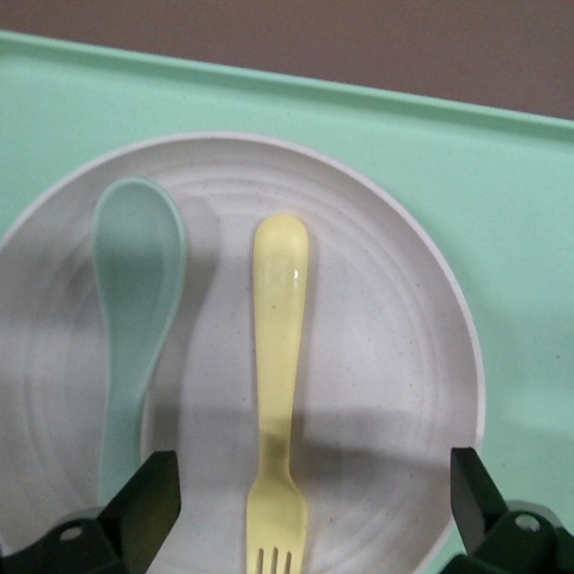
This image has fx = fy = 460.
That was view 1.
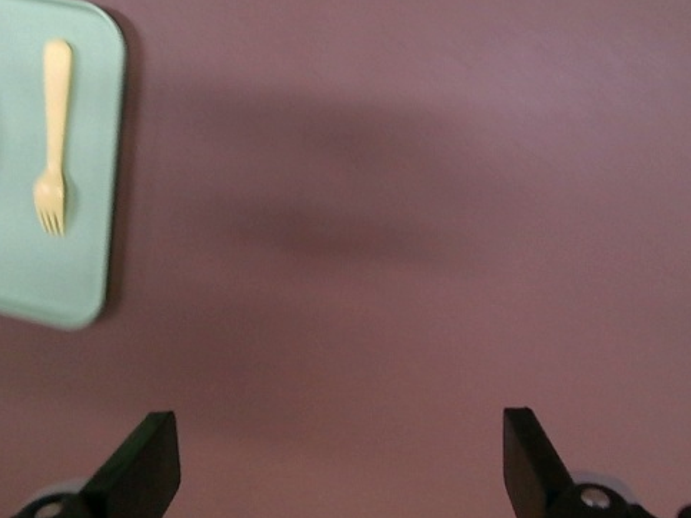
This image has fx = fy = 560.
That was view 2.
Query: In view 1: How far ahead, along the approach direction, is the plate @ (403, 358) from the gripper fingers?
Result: 32 millimetres along the approach axis.
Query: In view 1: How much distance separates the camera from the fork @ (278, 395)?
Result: Depth: 184 millimetres.
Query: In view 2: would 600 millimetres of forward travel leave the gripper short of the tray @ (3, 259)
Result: No
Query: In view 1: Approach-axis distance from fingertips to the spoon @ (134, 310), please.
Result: Estimated 17 millimetres.
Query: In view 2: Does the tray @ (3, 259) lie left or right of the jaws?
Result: Left, judging by the image.
